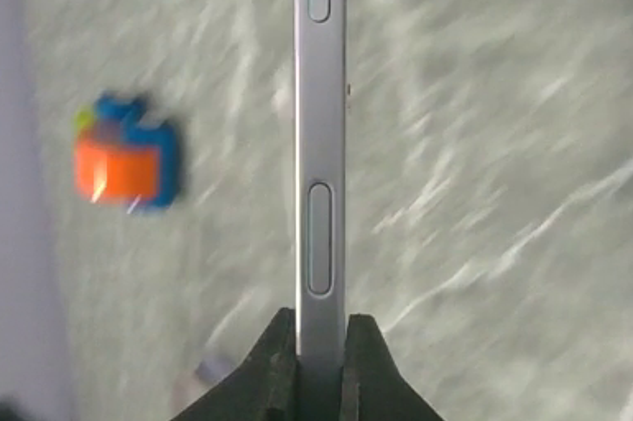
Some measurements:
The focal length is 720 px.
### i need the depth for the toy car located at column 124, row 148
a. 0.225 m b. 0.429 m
b.

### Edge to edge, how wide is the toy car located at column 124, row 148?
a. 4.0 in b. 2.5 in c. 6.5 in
b.

